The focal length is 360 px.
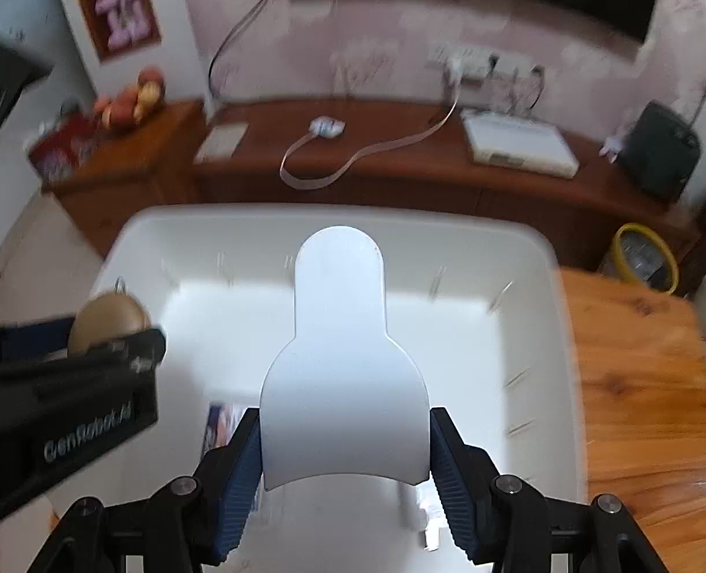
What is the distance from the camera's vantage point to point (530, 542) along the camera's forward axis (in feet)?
0.162

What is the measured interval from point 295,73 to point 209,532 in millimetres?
1233

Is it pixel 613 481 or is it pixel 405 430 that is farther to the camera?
pixel 613 481

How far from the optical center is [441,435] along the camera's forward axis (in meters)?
0.094

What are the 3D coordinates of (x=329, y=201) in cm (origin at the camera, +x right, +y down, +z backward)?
(-6.5, -24.2, -98.4)

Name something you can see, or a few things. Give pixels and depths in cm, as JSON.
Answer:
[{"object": "wooden table", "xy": [641, 378], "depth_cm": 24.2}, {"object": "yellow-rimmed bucket", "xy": [645, 256], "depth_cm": 81.0}, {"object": "gold case", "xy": [109, 320], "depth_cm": 15.1}]

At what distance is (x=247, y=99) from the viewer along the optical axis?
3.627 ft

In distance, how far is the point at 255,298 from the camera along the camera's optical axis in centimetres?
29.0

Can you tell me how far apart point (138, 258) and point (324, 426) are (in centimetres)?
22.4

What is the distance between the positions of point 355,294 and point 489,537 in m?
0.078

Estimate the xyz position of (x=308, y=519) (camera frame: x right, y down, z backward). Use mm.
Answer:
(-28, 150, -194)

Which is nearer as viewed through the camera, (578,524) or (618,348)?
(578,524)

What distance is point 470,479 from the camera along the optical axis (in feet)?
0.241

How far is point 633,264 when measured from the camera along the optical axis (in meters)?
0.814

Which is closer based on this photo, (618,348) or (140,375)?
(140,375)

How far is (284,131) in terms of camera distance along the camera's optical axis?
96.1 cm

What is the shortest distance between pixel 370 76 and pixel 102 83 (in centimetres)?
94.3

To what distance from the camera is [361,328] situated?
10.7 cm
